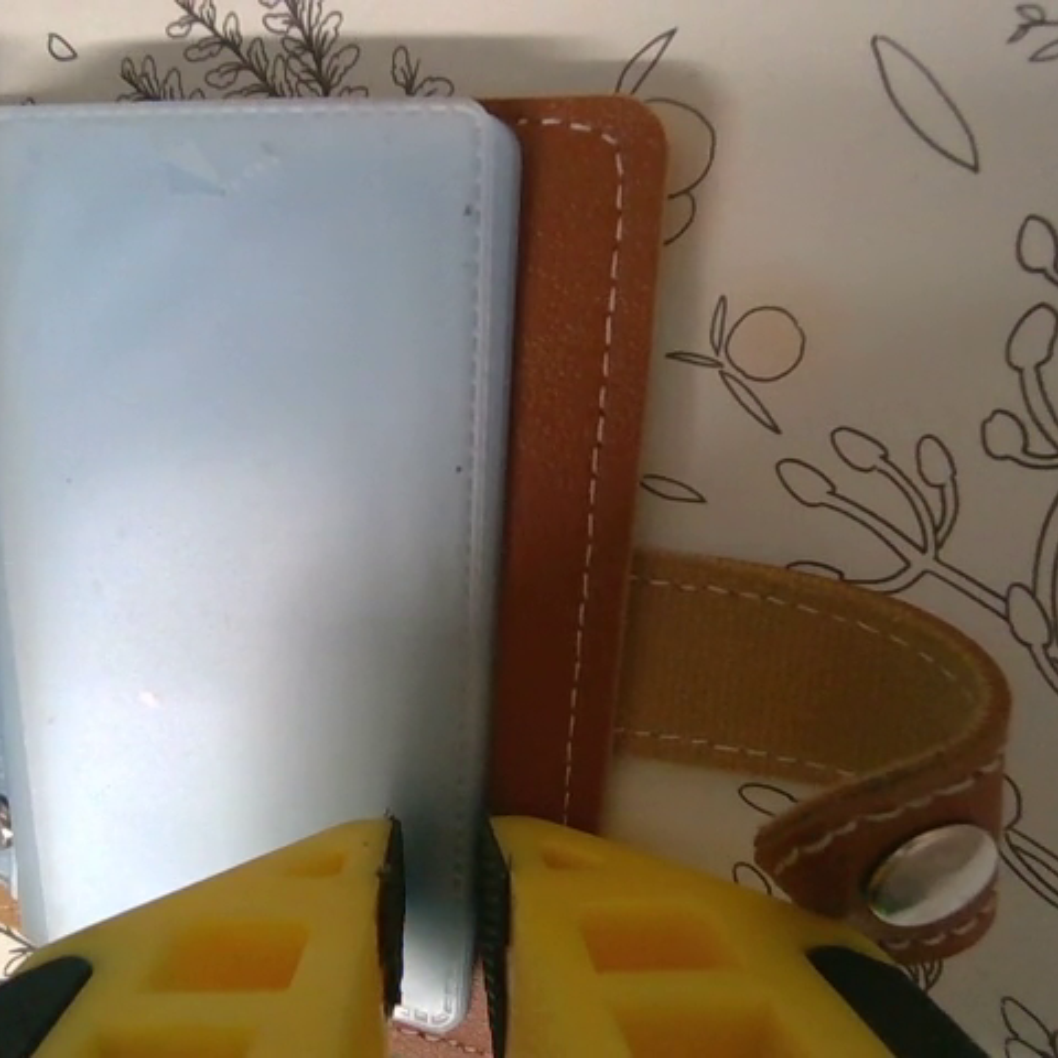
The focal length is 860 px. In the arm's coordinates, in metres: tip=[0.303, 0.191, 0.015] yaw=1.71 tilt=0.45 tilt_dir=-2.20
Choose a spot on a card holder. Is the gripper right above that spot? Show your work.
Card holder: pixel (115, 397)
Going straight down, the gripper lands at: (445, 856)
Error right in the image ≈ -0.032 m
Error up in the image ≈ 0.050 m
Image right, in the arm's axes = (cos(yaw), sin(yaw)) = (cos(1.71), sin(1.71)) = (-0.139, 0.990)
Image up, in the arm's axes = (-sin(yaw), cos(yaw)) = (-0.990, -0.139)
Move = error right × image right + error up × image up = -0.032 × (-0.139, 0.990) + 0.050 × (-0.990, -0.139) = (-0.045, -0.039) m
Goal = tip + move = (0.303, 0.191) + (-0.045, -0.039) = (0.258, 0.152) m
Distance to move = √((-0.045)² + (-0.039)²) = 0.060 m
Lined up (within 0.02 m)? 0.060 ≥ 0.02, so no
